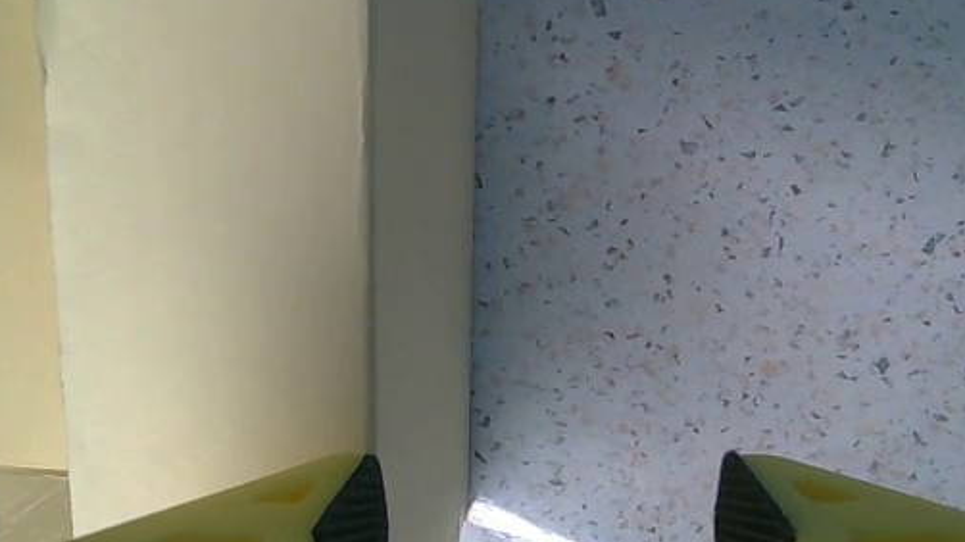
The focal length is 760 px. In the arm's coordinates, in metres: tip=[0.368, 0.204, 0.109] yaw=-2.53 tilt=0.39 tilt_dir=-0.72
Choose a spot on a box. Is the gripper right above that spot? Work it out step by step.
Box: at (210, 127)
Spot straight below the gripper: (586, 314)
Error right in the image ≈ -0.040 m
Error up in the image ≈ 0.045 m
Image right, in the arm's axes = (cos(yaw), sin(yaw)) = (cos(-2.53), sin(-2.53)) = (-0.819, -0.574)
Image up, in the arm's axes = (-sin(yaw), cos(yaw)) = (0.574, -0.819)
Move = error right × image right + error up × image up = -0.040 × (-0.819, -0.574) + 0.045 × (0.574, -0.819) = (0.059, -0.014) m
Target = tip + move = (0.368, 0.204) + (0.059, -0.014) = (0.427, 0.190) m
Length of the move = √(0.059² + (-0.014)²) = 0.061 m
Lined up (within 0.02 m)? 0.061 ≥ 0.02, so no
